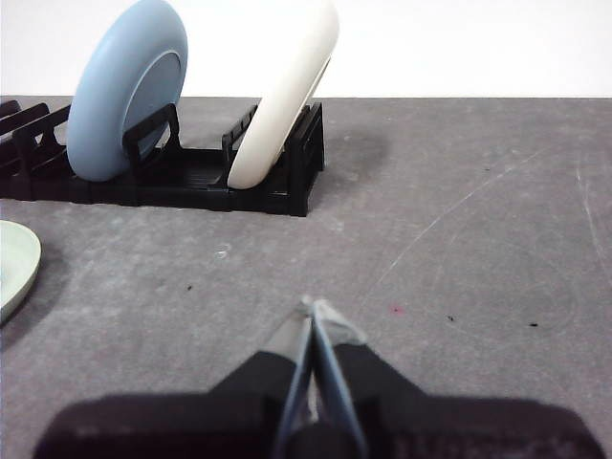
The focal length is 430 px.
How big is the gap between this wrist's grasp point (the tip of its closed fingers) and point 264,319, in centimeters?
17.9

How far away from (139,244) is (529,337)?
0.324 metres

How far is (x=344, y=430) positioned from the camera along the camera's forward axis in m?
0.082

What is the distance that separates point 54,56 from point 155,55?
0.580 meters

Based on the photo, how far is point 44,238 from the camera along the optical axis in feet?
1.340

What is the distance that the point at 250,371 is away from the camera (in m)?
0.086

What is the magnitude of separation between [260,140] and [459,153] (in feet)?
0.954

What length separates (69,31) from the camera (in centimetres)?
80.0

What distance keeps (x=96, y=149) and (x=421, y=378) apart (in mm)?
338

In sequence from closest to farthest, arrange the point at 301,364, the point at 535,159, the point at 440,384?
1. the point at 301,364
2. the point at 440,384
3. the point at 535,159

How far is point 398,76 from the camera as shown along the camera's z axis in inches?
28.86

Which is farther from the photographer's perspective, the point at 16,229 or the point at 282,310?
the point at 16,229

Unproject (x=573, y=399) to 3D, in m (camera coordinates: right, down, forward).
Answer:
(0.145, 0.095, 0.241)

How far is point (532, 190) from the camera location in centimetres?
44.1

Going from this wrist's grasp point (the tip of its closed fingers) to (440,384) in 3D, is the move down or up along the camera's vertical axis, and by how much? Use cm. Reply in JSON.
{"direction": "down", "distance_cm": 6.6}

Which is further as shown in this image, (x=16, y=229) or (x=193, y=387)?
(x=16, y=229)

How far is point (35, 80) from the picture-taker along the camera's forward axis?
0.861 meters

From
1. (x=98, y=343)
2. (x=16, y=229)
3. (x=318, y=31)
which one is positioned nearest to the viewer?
(x=98, y=343)

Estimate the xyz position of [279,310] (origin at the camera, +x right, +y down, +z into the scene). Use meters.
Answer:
(-0.025, 0.060, 0.313)

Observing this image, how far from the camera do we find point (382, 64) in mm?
729

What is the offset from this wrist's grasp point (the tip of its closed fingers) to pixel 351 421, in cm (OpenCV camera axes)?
(0.7, 0.8, -5.8)

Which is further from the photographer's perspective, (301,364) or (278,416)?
(301,364)

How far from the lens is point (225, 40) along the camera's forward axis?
2.490 feet

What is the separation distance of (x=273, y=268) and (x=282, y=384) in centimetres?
27.5

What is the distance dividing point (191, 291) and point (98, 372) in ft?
0.281

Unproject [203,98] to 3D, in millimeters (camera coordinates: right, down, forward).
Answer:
(-201, -236, 788)

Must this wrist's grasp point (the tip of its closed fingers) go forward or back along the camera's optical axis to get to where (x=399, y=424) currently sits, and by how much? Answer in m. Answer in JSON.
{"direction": "back", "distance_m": 0.080}
